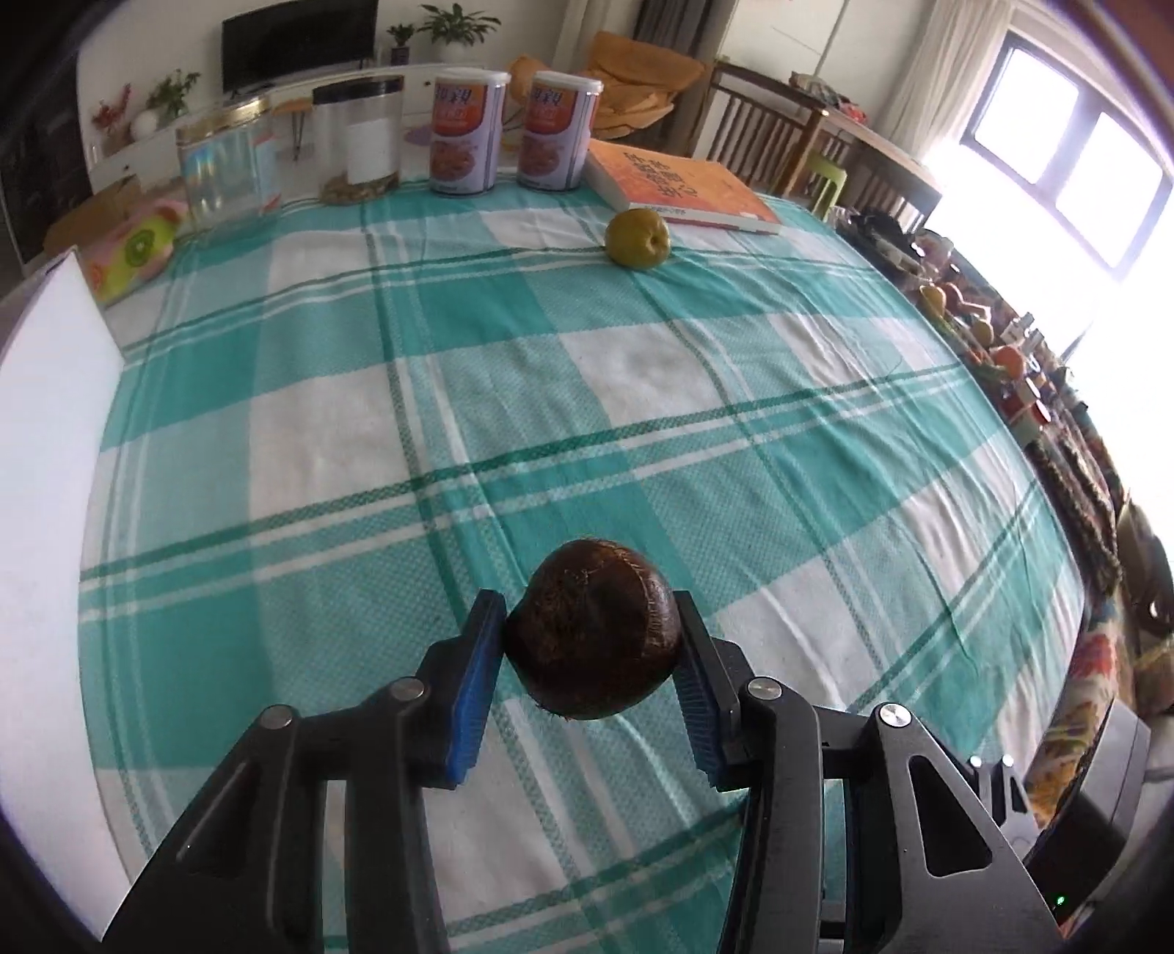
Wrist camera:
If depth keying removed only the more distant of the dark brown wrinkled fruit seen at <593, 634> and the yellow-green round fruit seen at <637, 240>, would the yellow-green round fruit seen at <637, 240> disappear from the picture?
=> Yes.
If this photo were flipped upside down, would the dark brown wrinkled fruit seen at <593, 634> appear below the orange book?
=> No.
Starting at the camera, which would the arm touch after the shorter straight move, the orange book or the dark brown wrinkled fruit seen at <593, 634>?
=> The dark brown wrinkled fruit.
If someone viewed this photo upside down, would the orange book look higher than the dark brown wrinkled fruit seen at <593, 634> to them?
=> No.
